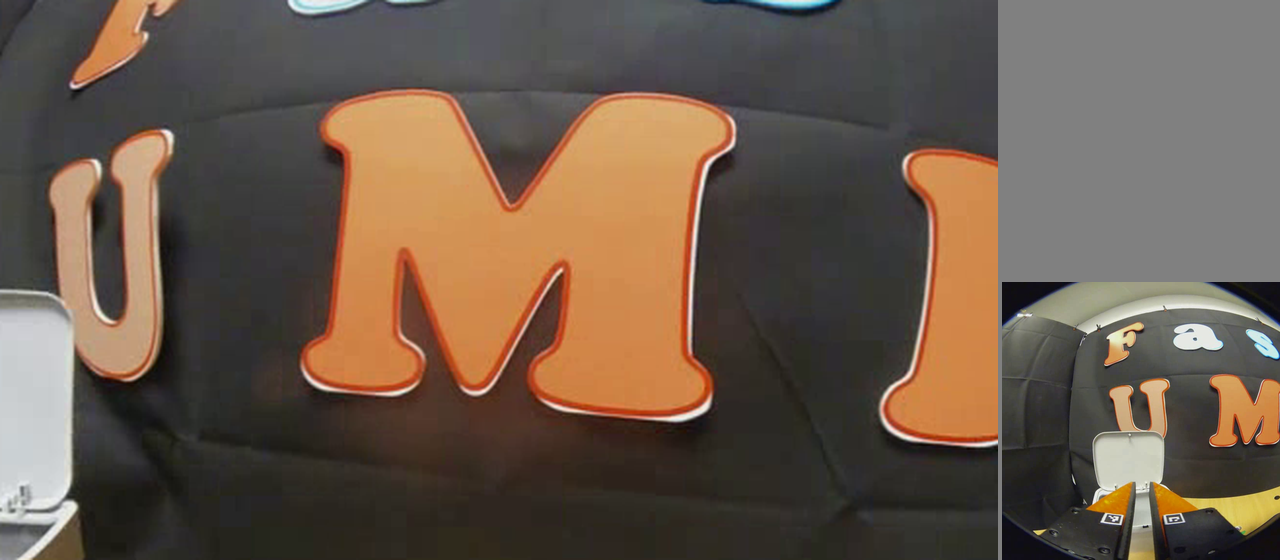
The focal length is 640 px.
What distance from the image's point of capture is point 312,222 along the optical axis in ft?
1.88

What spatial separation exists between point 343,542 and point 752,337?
17.32 inches

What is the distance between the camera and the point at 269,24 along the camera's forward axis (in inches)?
25.62

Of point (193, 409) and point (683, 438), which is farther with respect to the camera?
point (193, 409)

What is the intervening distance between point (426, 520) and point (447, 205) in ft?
1.05

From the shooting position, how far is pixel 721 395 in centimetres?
46.7

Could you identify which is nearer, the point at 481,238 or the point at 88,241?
the point at 481,238

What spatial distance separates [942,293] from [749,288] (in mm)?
177

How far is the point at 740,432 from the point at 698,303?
0.12 meters

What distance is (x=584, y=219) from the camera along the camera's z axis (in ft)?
1.66

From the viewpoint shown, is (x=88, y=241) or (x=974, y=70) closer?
(x=974, y=70)

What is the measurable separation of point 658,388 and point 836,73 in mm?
373

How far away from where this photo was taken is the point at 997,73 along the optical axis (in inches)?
17.97

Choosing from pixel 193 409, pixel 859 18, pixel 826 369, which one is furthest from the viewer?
pixel 193 409

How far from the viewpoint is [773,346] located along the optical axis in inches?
18.23

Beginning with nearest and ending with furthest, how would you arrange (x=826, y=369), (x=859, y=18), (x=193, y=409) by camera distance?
(x=826, y=369) < (x=859, y=18) < (x=193, y=409)

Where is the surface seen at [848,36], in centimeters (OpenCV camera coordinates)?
(31.4, -29.3, 49.4)

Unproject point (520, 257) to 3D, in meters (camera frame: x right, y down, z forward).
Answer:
(0.017, -0.021, 0.512)

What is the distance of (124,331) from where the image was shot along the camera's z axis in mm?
609

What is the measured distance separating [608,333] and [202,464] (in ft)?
1.46

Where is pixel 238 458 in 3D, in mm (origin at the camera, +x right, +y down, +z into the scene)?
(-271, 189, 574)

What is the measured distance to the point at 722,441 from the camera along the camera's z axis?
46.5cm

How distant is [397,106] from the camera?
57.0cm
